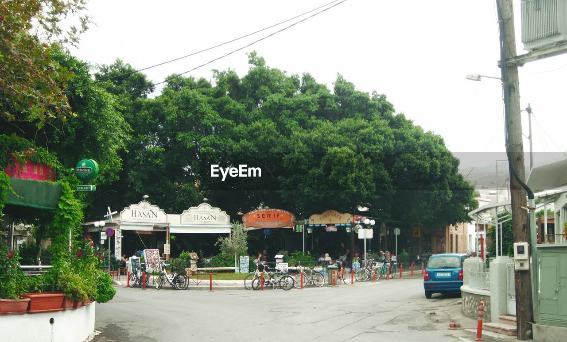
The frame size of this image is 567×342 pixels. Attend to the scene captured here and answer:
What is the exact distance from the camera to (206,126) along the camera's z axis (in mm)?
39031

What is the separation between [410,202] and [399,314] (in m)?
24.4

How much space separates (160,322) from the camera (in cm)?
1410

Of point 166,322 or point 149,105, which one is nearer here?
point 166,322

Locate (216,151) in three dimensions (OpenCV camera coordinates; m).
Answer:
(-4.64, -1.32, 37.84)

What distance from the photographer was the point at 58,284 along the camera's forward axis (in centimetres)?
1083

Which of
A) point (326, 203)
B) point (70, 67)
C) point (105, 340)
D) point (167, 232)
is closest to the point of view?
point (105, 340)

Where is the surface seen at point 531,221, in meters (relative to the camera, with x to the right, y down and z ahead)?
(5.42, 1.11, 11.96)

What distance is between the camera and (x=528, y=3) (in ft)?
39.2

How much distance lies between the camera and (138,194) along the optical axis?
1571 inches

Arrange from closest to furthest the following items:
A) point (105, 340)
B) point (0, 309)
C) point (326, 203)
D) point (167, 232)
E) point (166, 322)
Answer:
point (0, 309), point (105, 340), point (166, 322), point (167, 232), point (326, 203)

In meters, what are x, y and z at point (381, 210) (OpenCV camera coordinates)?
(7.00, 2.85, 39.03)

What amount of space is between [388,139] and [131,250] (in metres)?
21.0

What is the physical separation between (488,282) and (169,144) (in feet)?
99.1

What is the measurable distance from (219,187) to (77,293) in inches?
1197

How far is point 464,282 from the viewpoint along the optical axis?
16797mm

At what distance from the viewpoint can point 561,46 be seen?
1131cm

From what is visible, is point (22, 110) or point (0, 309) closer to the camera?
point (0, 309)

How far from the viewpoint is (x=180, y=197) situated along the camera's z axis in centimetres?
3975

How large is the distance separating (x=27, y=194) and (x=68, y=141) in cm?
625

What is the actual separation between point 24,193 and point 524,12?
11.2 meters

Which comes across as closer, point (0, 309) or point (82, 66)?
point (0, 309)

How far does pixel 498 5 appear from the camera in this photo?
1215 centimetres
